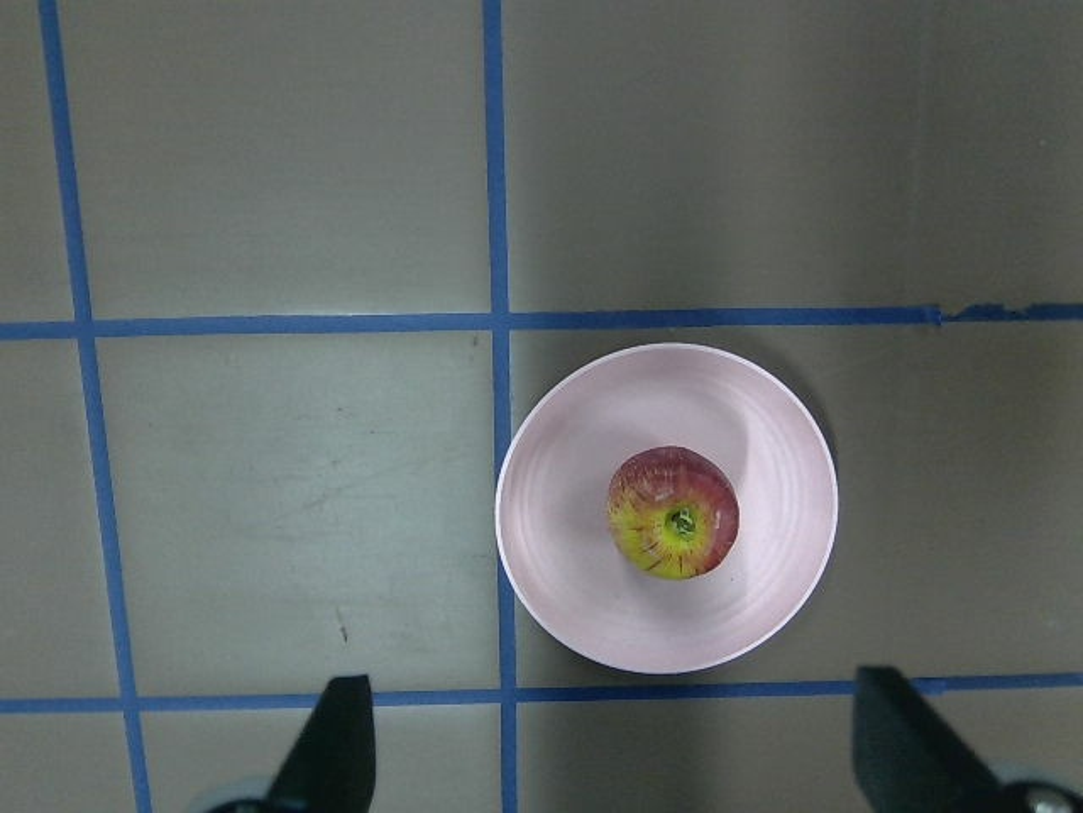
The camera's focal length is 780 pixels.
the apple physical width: 68 millimeters.
